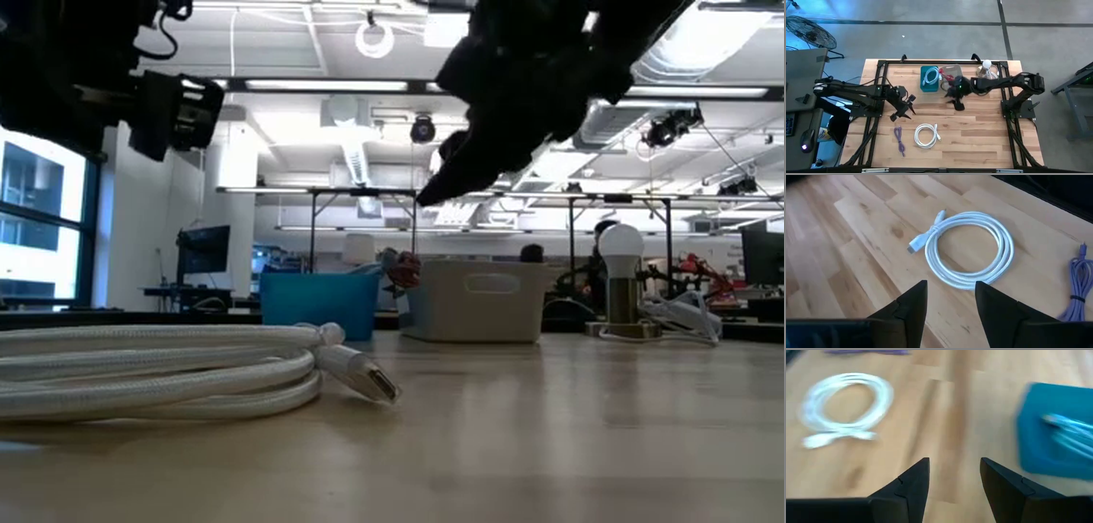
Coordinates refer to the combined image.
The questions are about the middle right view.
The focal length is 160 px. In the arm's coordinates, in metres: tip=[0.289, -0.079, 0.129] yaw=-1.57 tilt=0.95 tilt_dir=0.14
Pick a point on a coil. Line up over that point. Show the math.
Coil: pixel (971, 249)
Where the gripper would land: (965, 327)
Offset right in the image ≈ 0.021 m
Offset up in the image ≈ 0.125 m
Image right, in the arm's axes = (cos(yaw), sin(yaw)) = (cos(-1.57), sin(-1.57)) = (0.001, -1.000)
Image up, in the arm's axes = (-sin(yaw), cos(yaw)) = (1.000, 0.001)
Move = offset right × image right + offset up × image up = 0.021 × (0.001, -1.000) + 0.125 × (1.000, 0.001) = (0.125, -0.021) m
Goal = tip + move = (0.289, -0.079) + (0.125, -0.021) = (0.414, -0.100) m
Distance to move = √(0.125² + (-0.021)²) = 0.127 m
Lined up to begin with (within 0.02 m)? 0.127 ≥ 0.02, so no
